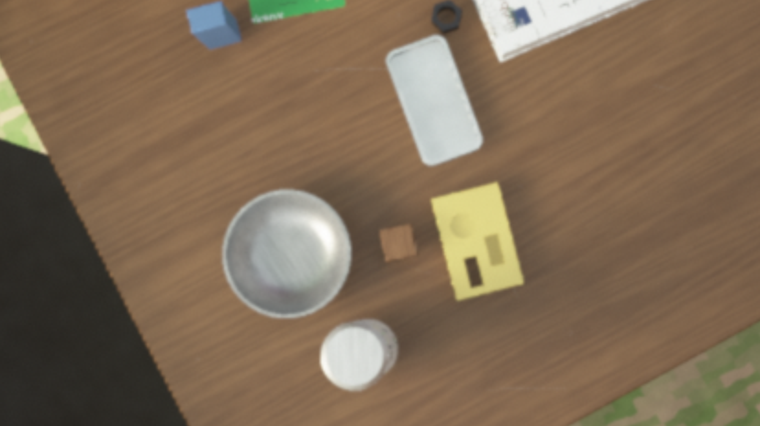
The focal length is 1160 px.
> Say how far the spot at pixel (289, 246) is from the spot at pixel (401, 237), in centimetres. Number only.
10
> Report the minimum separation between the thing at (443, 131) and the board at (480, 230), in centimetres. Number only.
3
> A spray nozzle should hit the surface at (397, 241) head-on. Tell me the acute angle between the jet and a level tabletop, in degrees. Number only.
90
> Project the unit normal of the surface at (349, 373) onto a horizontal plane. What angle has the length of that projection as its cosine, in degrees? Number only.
89
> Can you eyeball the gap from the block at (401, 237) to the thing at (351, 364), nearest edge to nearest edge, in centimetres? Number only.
5
